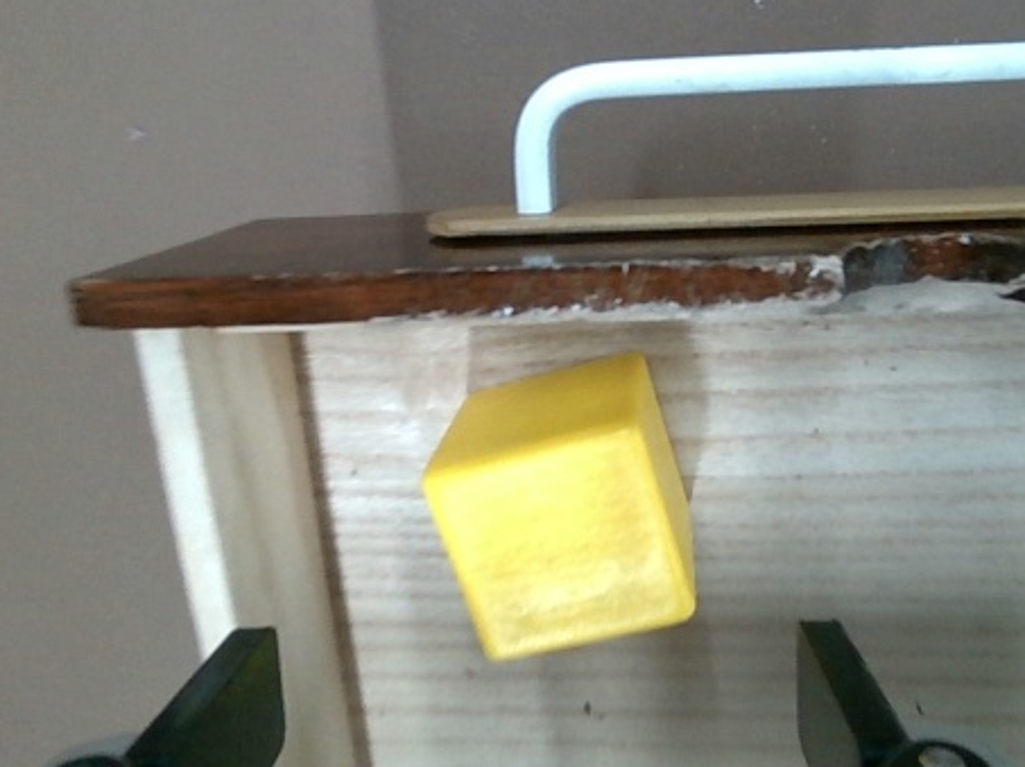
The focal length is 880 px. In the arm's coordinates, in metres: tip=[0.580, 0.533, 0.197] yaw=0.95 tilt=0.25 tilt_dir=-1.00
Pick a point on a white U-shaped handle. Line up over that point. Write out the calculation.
White U-shaped handle: pixel (908, 66)
Spot straight below the gripper: (549, 596)
Offset right in the picture ≈ 0.069 m
Offset up in the picture ≈ 0.099 m
Picture right, in the arm's axes = (cos(yaw), sin(yaw)) = (cos(0.95), sin(0.95)) = (0.582, 0.813)
Picture up, in the arm's axes = (-sin(yaw), cos(yaw)) = (-0.813, 0.582)
Move = offset right * picture right + offset up * picture up = 0.069 * (0.582, 0.813) + 0.099 * (-0.813, 0.582) = (-0.040, 0.114) m
Goal = tip + move = (0.580, 0.533) + (-0.040, 0.114) = (0.540, 0.647) m
Length of the move = sqrt((-0.040)^2 + 0.114^2) = 0.121 m
Already lined up (within 0.02 m)? 0.121 >= 0.02, so no
